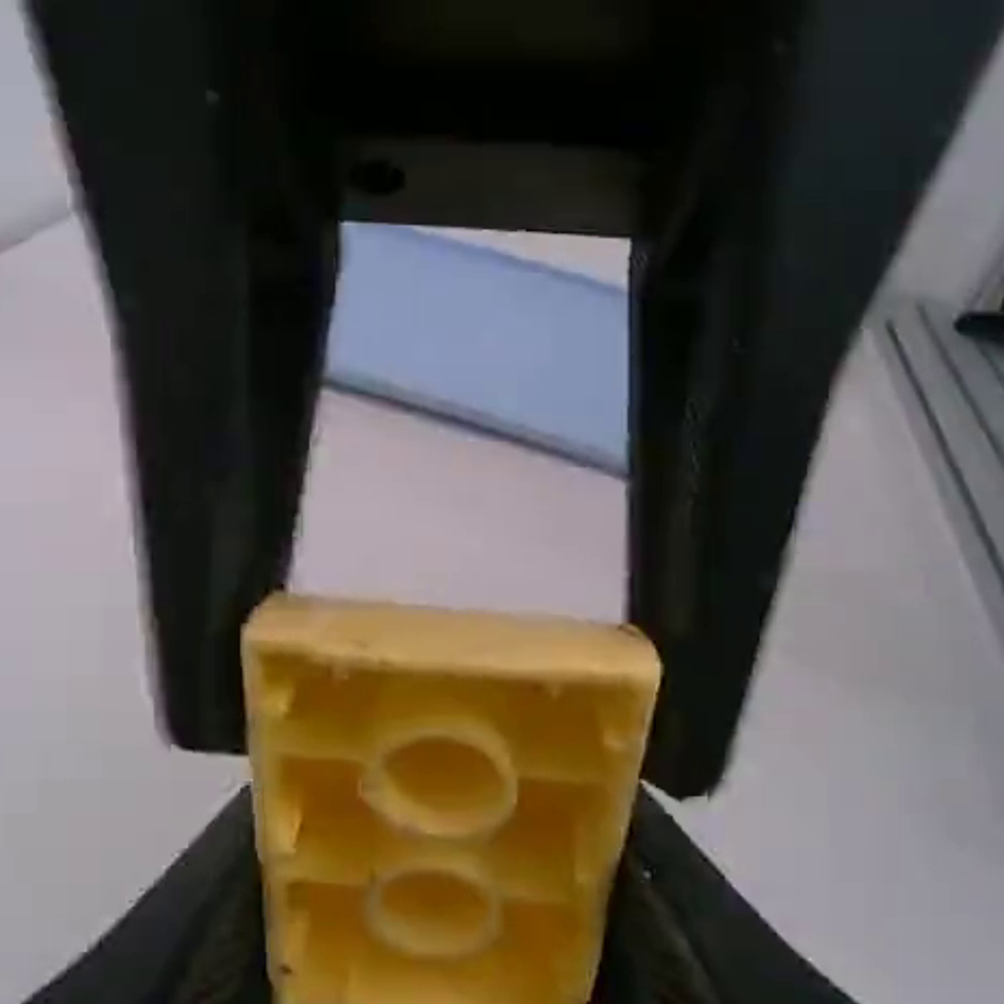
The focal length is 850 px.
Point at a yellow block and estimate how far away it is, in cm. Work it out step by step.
Pixel: (448, 730)
Edges: (254, 808), (632, 808)
Apparent size = 632 − 254 = 378 px
Actual size ≈ 3.2 cm
Depth = focal length × actual size ÷ apparent size = 850 × 3.2 ÷ 378 = 7.2 cm
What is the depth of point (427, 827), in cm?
7.1
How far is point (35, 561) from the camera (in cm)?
36.8
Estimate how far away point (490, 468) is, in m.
0.49
